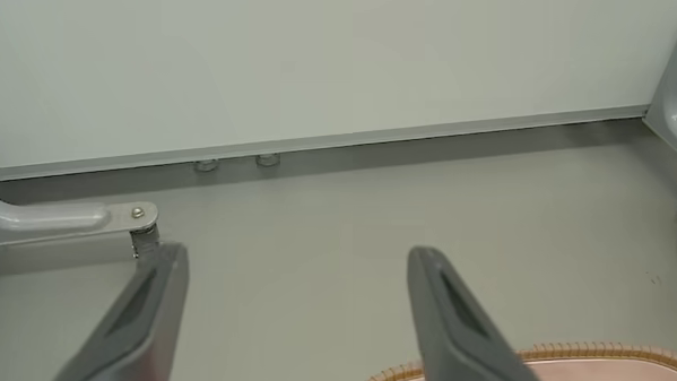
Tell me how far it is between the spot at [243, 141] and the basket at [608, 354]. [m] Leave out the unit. 0.483
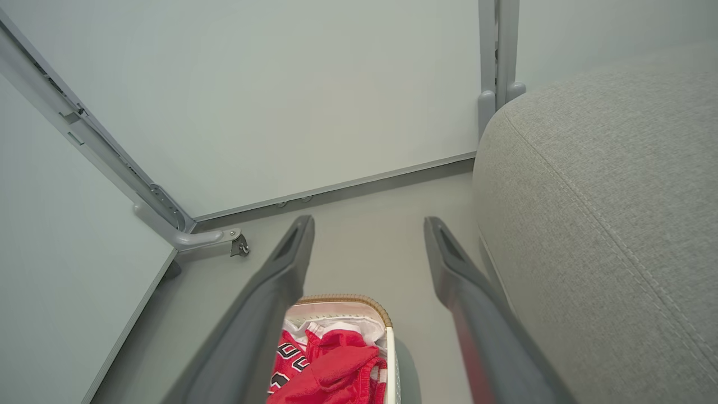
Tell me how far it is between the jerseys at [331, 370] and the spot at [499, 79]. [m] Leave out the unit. 0.660
